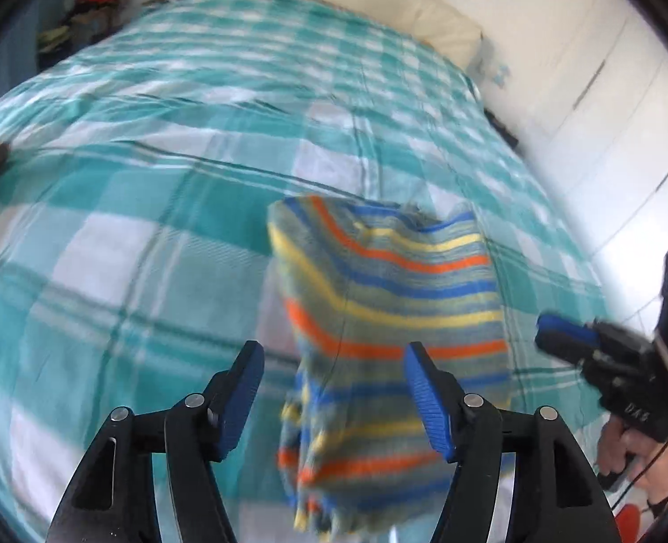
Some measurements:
The spot at pixel (459, 342) is how far from the camera? Answer in centimeters. Answer: 19.2 cm
Kindly provide the distance between the spot at pixel (433, 491) and the small striped knit garment at (394, 318). Answer in centimeters. Answer: 12.4 cm
What's the distance from my viewpoint to the spot at pixel (555, 281)? Answer in centimeters. Answer: 35.5 cm
The spot at pixel (555, 281) and the spot at pixel (296, 106): distance? Answer in centimeters. Answer: 51.4 cm
How far from the camera would you say the small striped knit garment at (394, 318) is? Answer in centimeters. Answer: 18.8 cm
What's farther from the viewpoint: the spot at pixel (457, 356) or the spot at pixel (198, 325)? Answer: the spot at pixel (457, 356)
Say the depth of the spot at pixel (433, 491). Answer in centimeters. Answer: 11.9 cm
For my depth test, please say which of the spot at pixel (512, 97) and the spot at pixel (296, 106) is the farther object. Answer: the spot at pixel (512, 97)
